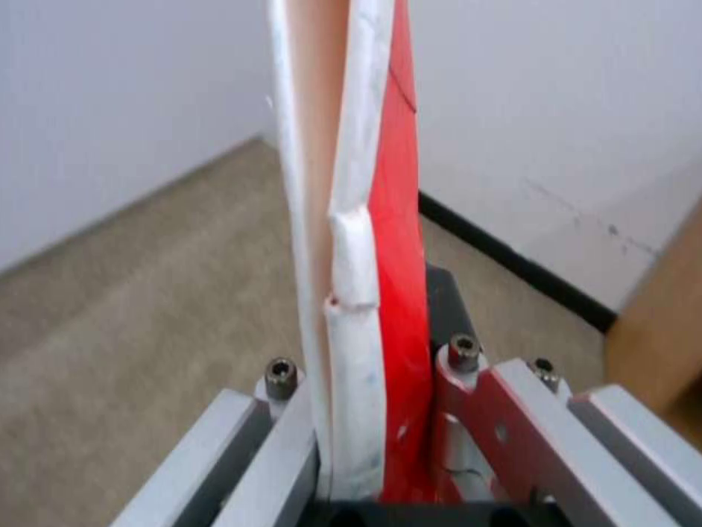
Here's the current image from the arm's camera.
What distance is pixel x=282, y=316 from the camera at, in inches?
Estimated at 29.5 in.
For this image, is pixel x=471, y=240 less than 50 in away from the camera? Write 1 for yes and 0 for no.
1
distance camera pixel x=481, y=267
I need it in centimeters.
The depth is 100.4 cm.
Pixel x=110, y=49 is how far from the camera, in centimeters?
It's 67.4 cm away.
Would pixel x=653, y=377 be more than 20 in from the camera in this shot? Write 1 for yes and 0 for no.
1
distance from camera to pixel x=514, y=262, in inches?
39.5 in or so.
